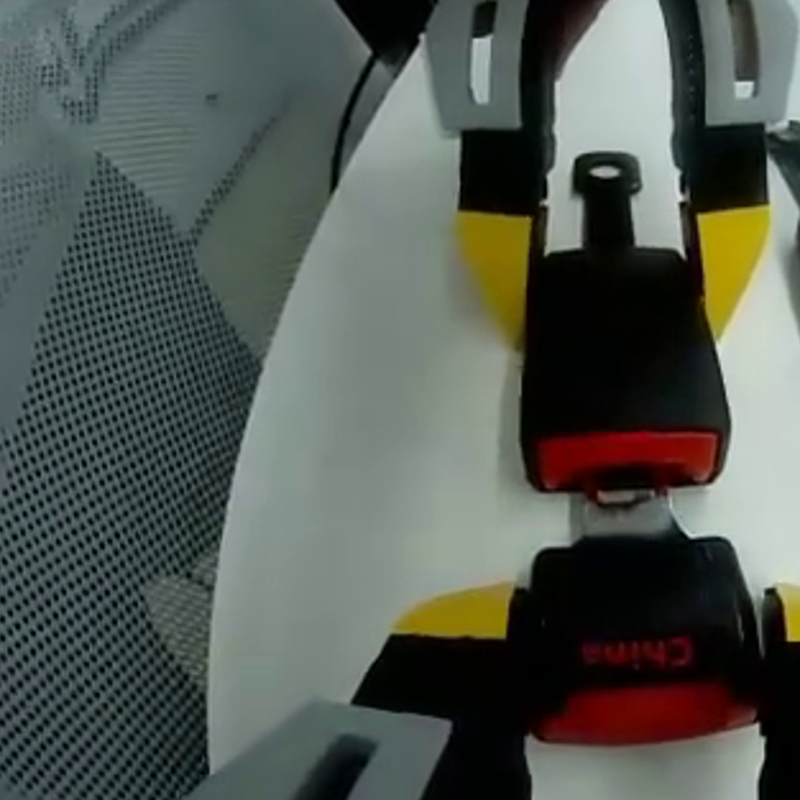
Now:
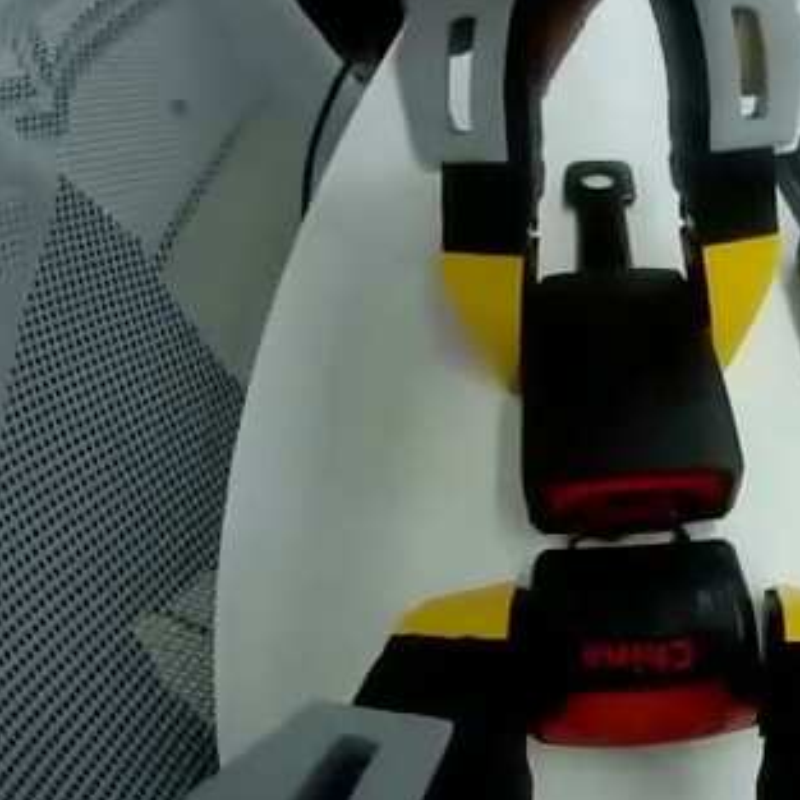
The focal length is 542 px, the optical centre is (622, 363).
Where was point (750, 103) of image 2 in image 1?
[745, 87]
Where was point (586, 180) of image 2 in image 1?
[595, 170]
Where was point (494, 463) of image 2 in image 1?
[497, 418]
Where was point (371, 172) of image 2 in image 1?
[396, 152]
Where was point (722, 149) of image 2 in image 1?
[716, 124]
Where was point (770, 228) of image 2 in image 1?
[760, 199]
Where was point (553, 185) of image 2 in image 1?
[563, 167]
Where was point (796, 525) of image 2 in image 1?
[782, 486]
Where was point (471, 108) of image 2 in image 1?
[490, 83]
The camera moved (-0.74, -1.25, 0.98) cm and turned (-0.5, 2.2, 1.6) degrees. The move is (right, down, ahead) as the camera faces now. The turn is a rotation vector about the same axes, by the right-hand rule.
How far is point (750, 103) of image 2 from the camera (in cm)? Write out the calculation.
In image 1: (745, 87)
Lens distortion: too large to triangulate
Depth: about 11.9 cm
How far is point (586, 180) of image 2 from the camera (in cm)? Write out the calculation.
In image 1: (595, 170)
Lens distortion: too large to triangulate
Depth: about 21.5 cm
